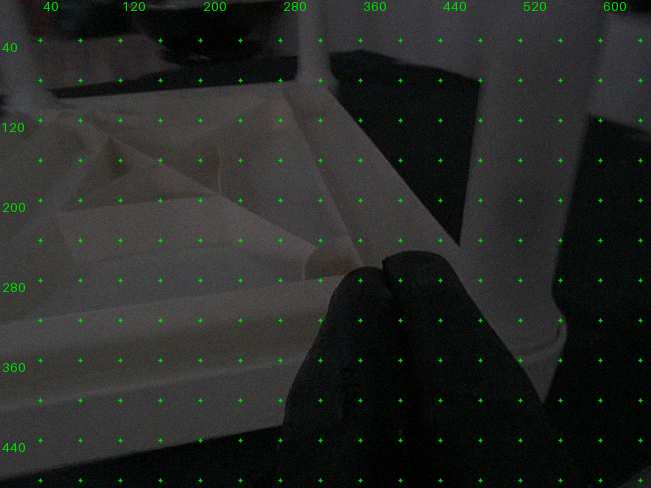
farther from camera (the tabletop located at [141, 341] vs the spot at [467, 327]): The tabletop located at [141, 341]
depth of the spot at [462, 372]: 6.3 cm
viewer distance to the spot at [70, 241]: 25.8 cm
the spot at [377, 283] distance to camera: 8.2 cm
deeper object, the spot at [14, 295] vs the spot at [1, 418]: The spot at [14, 295]
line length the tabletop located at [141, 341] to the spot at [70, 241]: 10.4 cm
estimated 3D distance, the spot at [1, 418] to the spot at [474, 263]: 17.1 cm
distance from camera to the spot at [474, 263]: 19.7 cm
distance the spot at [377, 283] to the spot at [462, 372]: 2.3 cm
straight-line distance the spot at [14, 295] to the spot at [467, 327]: 22.3 cm
